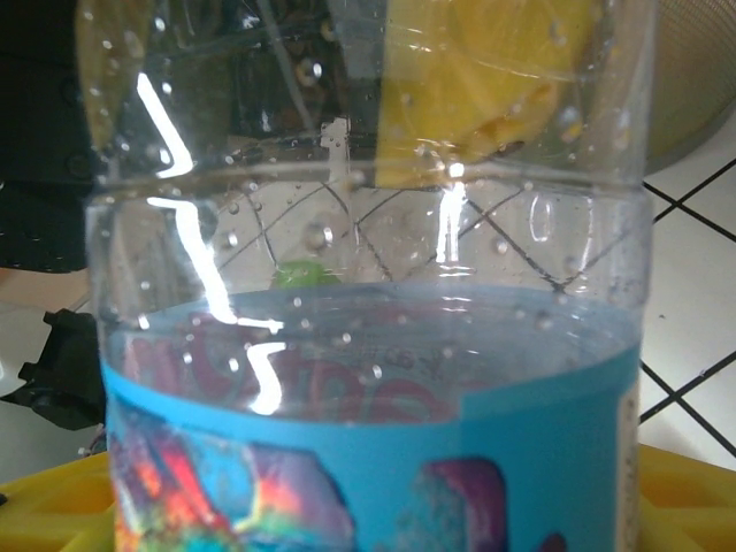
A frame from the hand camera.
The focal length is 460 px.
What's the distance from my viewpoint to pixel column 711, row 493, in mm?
63
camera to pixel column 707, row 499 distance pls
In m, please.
0.063
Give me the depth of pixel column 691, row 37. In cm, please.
26.1
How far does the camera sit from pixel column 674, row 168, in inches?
13.2
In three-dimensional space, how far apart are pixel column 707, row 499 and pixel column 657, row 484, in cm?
0.7
